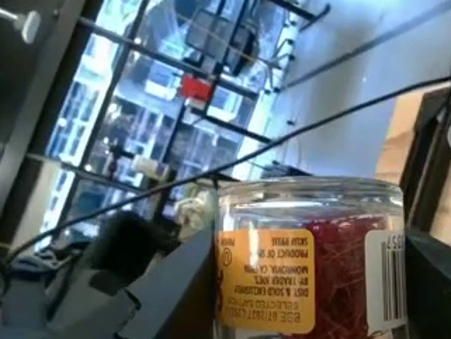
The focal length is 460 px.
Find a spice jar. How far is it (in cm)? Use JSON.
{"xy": [309, 237], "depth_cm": 8.2}
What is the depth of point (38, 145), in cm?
395.1
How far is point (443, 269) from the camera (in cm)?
8.1
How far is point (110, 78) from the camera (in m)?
3.972
